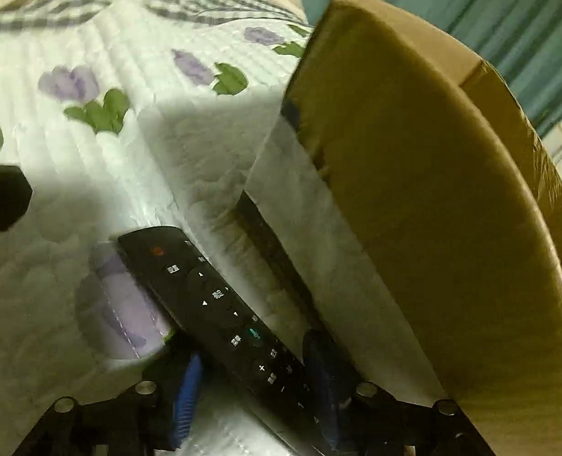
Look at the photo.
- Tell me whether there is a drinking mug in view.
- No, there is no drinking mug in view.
- Which is the more distant of the spot at (292, 119) and the long black remote control located at (224, 316)?
- The long black remote control located at (224, 316)
- If you measured straight from the long black remote control located at (224, 316) to the spot at (59, 117) with a ruler, what would you get? No need to be exact.
- 119 millimeters
- How much distance separates the camera from the spot at (137, 258)? No need to be exact.
- 85 millimeters
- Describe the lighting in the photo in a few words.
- Dim, with soft shadows
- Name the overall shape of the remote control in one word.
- Elongated
